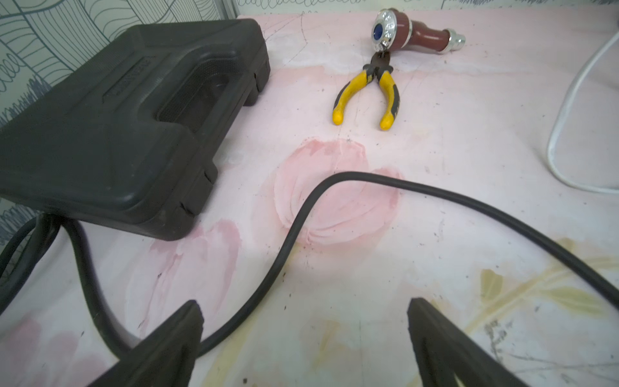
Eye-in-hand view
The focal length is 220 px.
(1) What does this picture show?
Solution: A black plastic case, a black cable, a pair of pliers, a flashlight and a white cord lie on a pale surface, with dark gripper fingers at the bottom edge.
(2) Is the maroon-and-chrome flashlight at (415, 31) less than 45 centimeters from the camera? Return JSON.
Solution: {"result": true}
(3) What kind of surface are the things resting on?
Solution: A pale surface with a faded pink floral pattern
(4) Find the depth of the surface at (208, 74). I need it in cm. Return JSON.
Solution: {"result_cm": 23.0}
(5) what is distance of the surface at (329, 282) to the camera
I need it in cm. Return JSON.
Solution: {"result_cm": 15.2}
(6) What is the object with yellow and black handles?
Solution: It is a pair of pliers.
